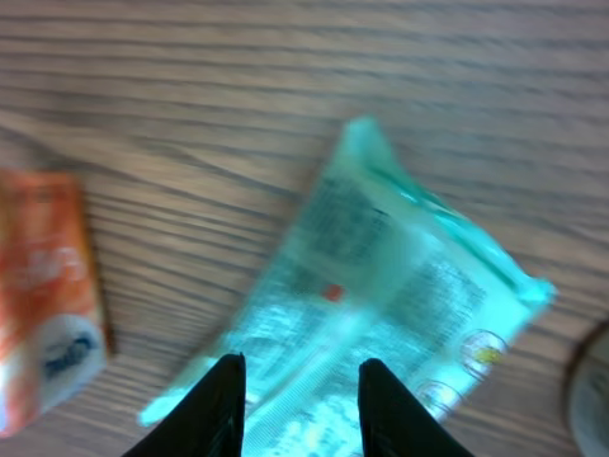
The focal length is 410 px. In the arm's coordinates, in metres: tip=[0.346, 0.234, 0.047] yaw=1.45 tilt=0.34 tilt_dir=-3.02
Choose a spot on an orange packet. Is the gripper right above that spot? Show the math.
Orange packet: pixel (3, 311)
Spot straight below the gripper: (315, 325)
Error right in the image ≈ -0.087 m
Error up in the image ≈ 0.009 m
Image right, in the arm's axes = (cos(yaw), sin(yaw)) = (cos(1.45), sin(1.45)) = (0.121, 0.993)
Image up, in the arm's axes = (-sin(yaw), cos(yaw)) = (-0.993, 0.121)
Move = error right · image right + error up · image up = -0.087 · (0.121, 0.993) + 0.009 · (-0.993, 0.121) = (-0.019, -0.085) m
New position = tip + move = (0.346, 0.234) + (-0.019, -0.085) = (0.327, 0.149) m
Distance to move = √((-0.019)² + (-0.085)²) = 0.087 m
Lined up (within 0.02 m)? 0.087 ≥ 0.02, so no
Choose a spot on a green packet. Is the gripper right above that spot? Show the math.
Green packet: pixel (390, 284)
Spot straight below the gripper: (315, 325)
Error right in the image ≈ 0.021 m
Error up in the image ≈ 0.016 m
Image right, in the arm's axes = (cos(yaw), sin(yaw)) = (cos(1.45), sin(1.45)) = (0.121, 0.993)
Image up, in the arm's axes = (-sin(yaw), cos(yaw)) = (-0.993, 0.121)
Move = error right · image right + error up · image up = 0.021 · (0.121, 0.993) + 0.016 · (-0.993, 0.121) = (-0.013, 0.023) m
New position = tip + move = (0.346, 0.234) + (-0.013, 0.023) = (0.333, 0.257) m
Distance to move = √((-0.013)² + 0.023²) = 0.026 m
Lined up (within 0.02 m)? 0.026 ≥ 0.02, so no
